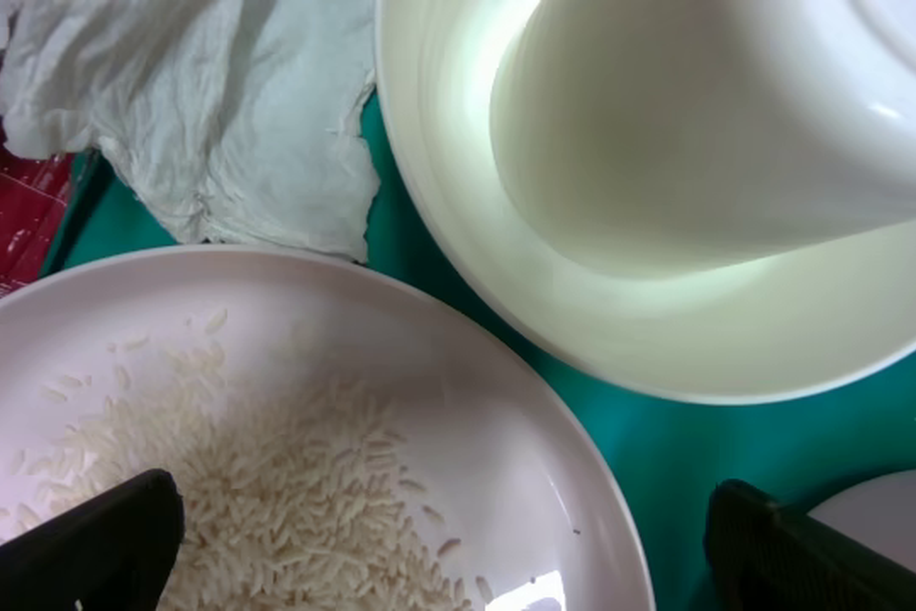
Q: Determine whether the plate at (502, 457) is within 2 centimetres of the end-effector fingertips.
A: No
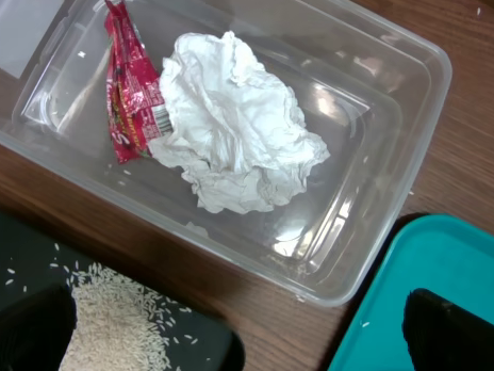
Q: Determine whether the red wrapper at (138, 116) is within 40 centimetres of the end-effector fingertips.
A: Yes
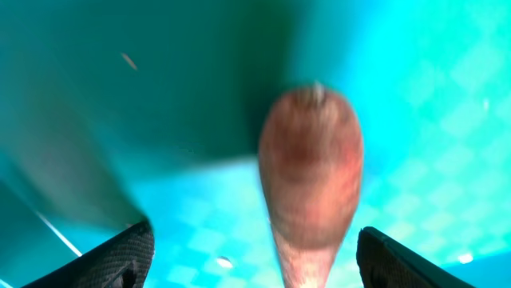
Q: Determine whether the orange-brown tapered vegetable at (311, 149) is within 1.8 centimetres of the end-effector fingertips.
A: No
